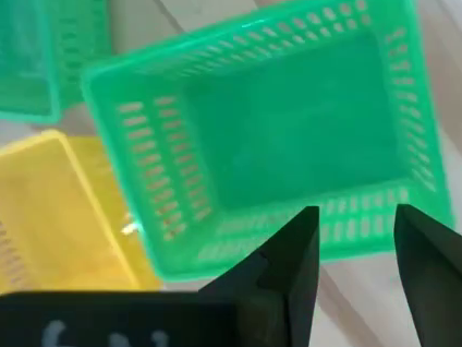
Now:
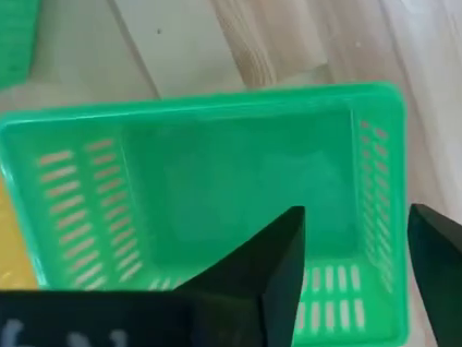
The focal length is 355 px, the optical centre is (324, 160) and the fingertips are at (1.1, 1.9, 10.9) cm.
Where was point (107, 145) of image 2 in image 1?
[170, 102]
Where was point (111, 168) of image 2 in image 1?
[177, 122]
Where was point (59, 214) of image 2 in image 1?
[142, 155]
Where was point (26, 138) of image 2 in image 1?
[105, 85]
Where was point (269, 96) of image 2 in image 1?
[280, 8]
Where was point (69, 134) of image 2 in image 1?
[138, 91]
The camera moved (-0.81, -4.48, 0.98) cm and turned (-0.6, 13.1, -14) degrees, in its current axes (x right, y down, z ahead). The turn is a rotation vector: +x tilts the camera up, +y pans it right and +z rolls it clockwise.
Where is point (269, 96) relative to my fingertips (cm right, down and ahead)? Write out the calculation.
Same point in image 1: (280, 8)
Lens distortion: small
Corrected for the turn = (280, 8) rotated by (0.6, -13.1, 14) degrees = (236, -20)
Disparity in y = -20 - 96 = -116 px
Pixels from centre = -20 - 160 = -180 px
Depth = (focal length × move down - pixels from centre × move ahead) / disparity = (355 × (-4.48) - (-180) × 0.98) / (-116) = (-1590.4 - (-176.4)) / (-116) = -1414 / (-116) = 12.2 cm
Right of the camera = (x - centre x) × depth / focal length = (269 - 324) × 12.2 / 355 = -1.9 cm
Down from the camera = (y - centre y) × depth / focal length = (96 - 160) × 12.2 / 355 = -2.2 cm
Offset = (right, down, depth) - fingertips = (-1.9, -2.2, 12.2) - (1.1, 1.9, 10.9) = (-3.0, -4.1, 1.3) cm
Is that point where the fingertips would close? no
